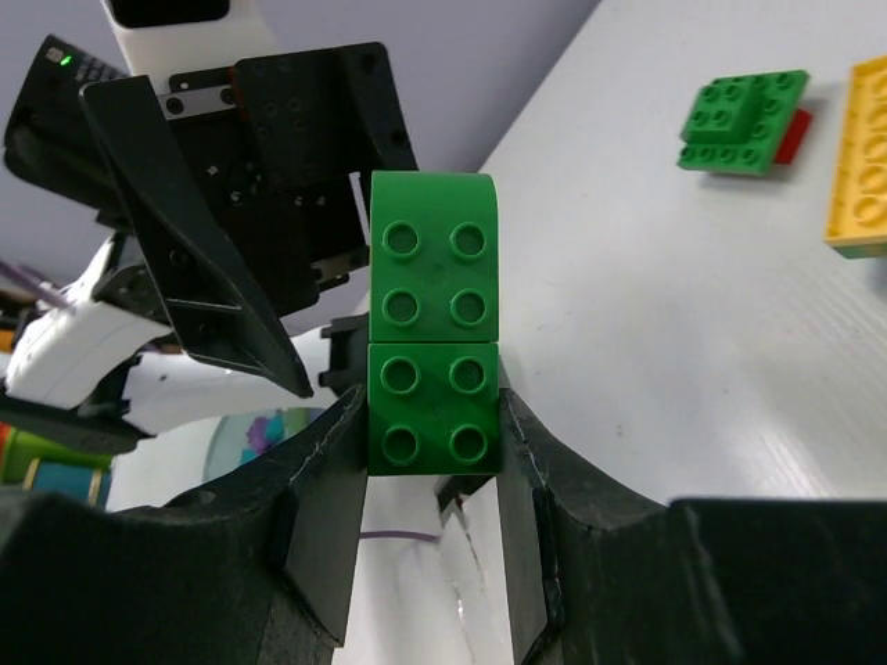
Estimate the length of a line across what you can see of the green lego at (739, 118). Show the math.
Physical size ≈ 6.0 cm
Endpoints: (696, 100), (783, 136)
Size in pixels = √((783 − 696)² + (136 − 100)²) = 94 px
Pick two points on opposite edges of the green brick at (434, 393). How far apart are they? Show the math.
Physical size ≈ 3.1 cm
Endpoints: (434, 344), (434, 473)
Size in pixels = 473 − 344 = 129 px
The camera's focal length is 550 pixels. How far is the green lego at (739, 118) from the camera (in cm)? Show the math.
Distance from the camera = focal length × physical size / size in pixels = 550 × 6.0 / 94 = 35.1 cm
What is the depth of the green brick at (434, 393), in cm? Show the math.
Distance from the camera = focal length × physical size / size in pixels = 550 × 3.1 / 129 = 13.2 cm
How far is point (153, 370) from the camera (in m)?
0.482
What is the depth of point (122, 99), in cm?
17.5
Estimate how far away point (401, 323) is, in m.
0.129
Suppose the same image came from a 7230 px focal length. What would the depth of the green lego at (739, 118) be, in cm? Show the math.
Distance from the camera = focal length × physical size / size in pixels = 7230 × 6.0 / 94 = 461.5 cm
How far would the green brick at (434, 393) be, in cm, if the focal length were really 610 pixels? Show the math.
Distance from the camera = focal length × physical size / size in pixels = 610 × 3.1 / 129 = 14.7 cm
